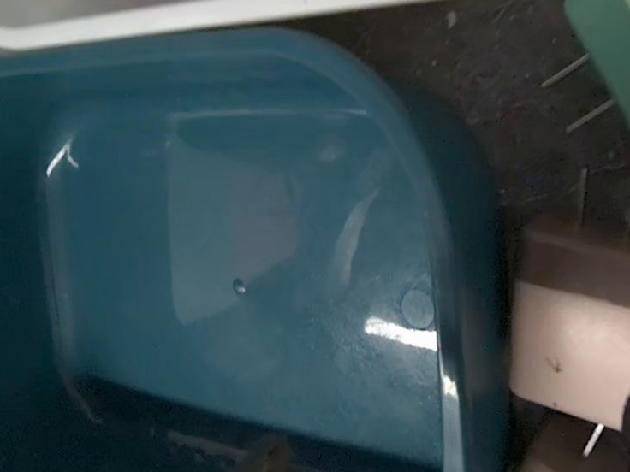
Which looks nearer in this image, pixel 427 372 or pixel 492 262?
pixel 492 262

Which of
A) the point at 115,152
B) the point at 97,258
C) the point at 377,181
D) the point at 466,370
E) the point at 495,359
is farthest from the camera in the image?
the point at 97,258

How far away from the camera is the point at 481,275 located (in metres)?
0.144

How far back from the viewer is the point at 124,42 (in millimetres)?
173

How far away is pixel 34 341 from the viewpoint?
0.314m

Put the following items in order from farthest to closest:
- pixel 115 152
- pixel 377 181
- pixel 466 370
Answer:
pixel 115 152 > pixel 377 181 > pixel 466 370

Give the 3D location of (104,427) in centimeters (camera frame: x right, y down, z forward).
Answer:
(-9.0, 8.0, 31.0)

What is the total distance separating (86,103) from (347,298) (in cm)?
14.3

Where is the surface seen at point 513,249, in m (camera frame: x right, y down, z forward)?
(0.062, 0.004, 0.174)

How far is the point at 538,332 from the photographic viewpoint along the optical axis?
0.148 m

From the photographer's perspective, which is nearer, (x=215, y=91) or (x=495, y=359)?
(x=495, y=359)

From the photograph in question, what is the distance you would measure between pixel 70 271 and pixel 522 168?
231mm

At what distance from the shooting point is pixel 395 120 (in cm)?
12.2

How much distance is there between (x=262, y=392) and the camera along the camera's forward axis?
252mm

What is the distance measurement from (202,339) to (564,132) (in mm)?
174

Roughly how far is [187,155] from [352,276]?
0.288ft

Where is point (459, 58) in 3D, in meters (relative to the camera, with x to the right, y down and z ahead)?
(0.046, -0.053, 0.173)

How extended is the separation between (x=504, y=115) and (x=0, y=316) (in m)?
0.244

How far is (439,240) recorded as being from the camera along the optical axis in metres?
0.124

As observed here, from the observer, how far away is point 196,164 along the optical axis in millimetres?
251

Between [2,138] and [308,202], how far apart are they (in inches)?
6.00

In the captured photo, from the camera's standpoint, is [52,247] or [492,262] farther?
[52,247]

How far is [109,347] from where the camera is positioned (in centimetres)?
30.7
